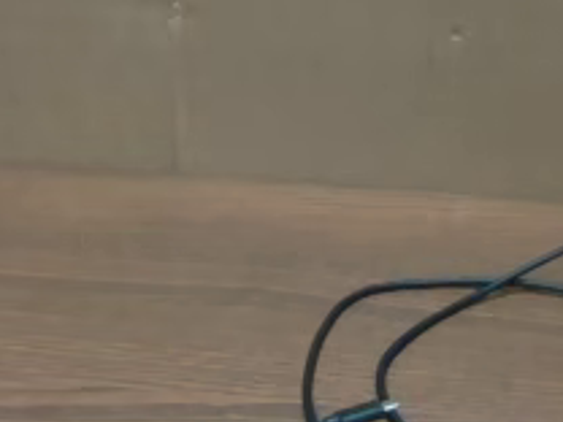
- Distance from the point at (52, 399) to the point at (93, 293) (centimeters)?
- Straight line: 9.5 centimeters.
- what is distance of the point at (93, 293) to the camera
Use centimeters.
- 49.7 centimeters or so.
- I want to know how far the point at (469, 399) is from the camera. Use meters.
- Close to 0.411 meters.
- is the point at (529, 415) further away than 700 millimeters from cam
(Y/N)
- N
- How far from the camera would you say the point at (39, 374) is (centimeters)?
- Depth: 42.8 centimeters.
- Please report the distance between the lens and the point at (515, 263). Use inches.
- Around 21.0 inches.
